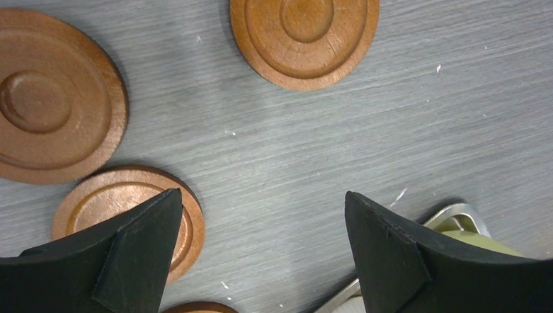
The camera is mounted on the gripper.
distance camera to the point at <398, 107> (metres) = 0.270
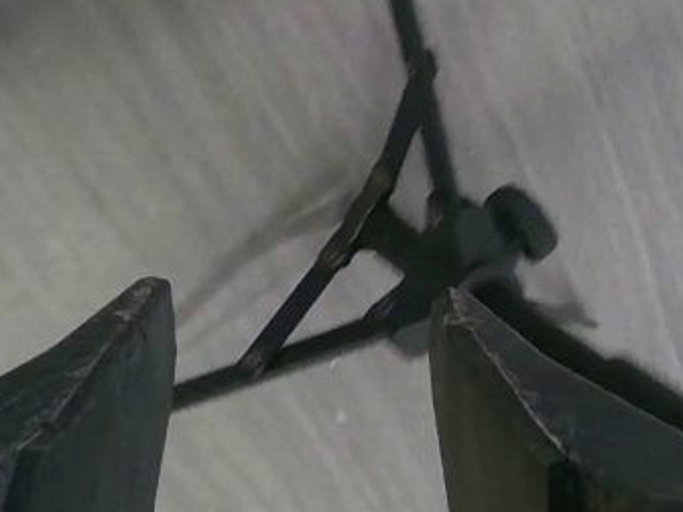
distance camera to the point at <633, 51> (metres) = 0.300
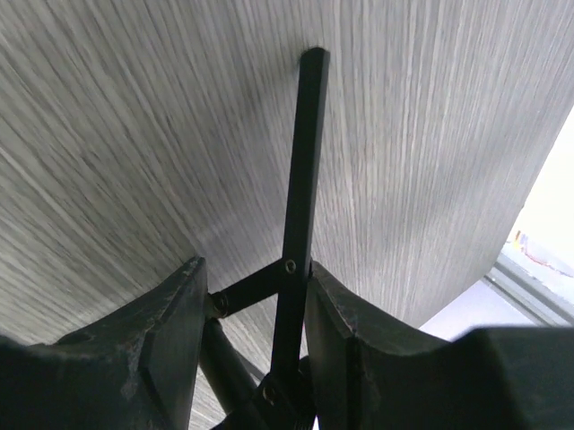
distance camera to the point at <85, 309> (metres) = 0.127
